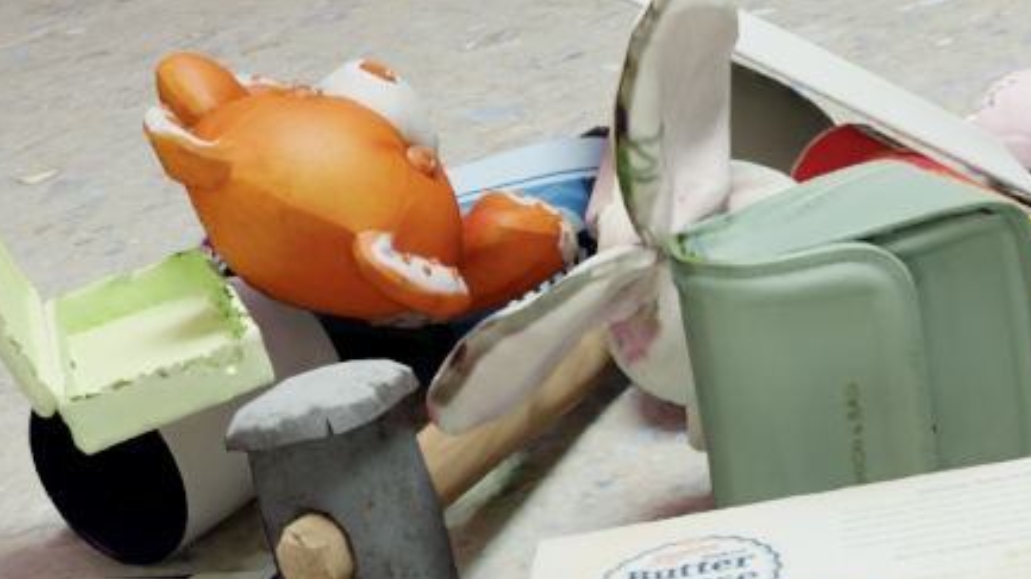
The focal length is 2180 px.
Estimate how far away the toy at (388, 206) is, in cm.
80.1
